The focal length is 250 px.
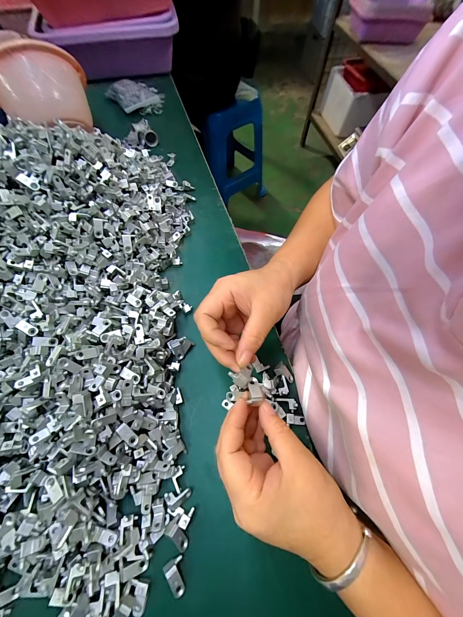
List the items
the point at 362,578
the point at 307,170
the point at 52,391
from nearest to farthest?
the point at 362,578, the point at 52,391, the point at 307,170

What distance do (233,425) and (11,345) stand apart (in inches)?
10.51

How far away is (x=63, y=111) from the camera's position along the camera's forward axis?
0.411 m

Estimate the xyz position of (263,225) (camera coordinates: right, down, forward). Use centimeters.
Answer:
(17.9, -45.7, 136.8)

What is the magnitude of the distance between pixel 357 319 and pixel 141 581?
0.282m

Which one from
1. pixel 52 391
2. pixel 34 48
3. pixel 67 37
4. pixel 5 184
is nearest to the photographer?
pixel 52 391

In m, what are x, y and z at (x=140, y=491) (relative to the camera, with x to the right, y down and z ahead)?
(-0.084, 0.170, 0.230)

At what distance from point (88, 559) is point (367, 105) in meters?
1.691

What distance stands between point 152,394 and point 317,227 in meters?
0.262

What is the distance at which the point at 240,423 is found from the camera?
0.191 metres

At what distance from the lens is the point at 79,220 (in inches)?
12.03

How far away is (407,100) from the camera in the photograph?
0.163 m

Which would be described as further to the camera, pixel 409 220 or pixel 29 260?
pixel 29 260

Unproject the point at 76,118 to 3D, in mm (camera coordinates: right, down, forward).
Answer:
(-265, -325, 423)

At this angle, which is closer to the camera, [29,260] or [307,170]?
[29,260]

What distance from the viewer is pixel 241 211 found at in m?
1.342

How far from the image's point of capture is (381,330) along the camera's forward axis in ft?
0.615

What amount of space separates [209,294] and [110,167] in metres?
0.239

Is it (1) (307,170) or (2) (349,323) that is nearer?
(2) (349,323)

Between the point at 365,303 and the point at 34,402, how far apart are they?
1.042ft

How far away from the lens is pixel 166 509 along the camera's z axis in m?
0.232

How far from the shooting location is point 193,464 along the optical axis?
252mm

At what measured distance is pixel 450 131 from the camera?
140 mm
